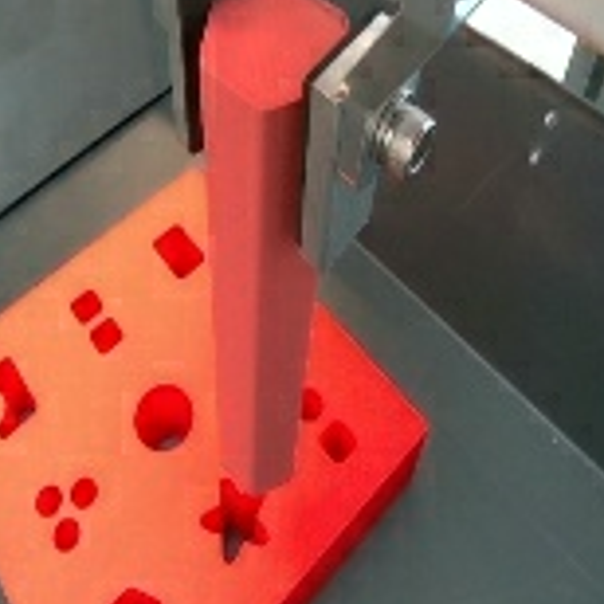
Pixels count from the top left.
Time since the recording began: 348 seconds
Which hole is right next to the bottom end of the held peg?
The star-shaped hole
Can you tell me whether the flat red block seen at (x=21, y=456) or the spot seen at (x=256, y=268) is closer to the camera?
The spot seen at (x=256, y=268).
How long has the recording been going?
348 seconds
Are the camera and point (x=135, y=147) less than 40 cm apart? (Y/N)
N.
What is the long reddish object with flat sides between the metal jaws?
It is a long peg held by the gripper.
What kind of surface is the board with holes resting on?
It is resting on a plain grey surface.
What is the true 3D distance from point (x=460, y=237) to the spot seen at (x=256, y=268), in centimetres?
30.9 cm.
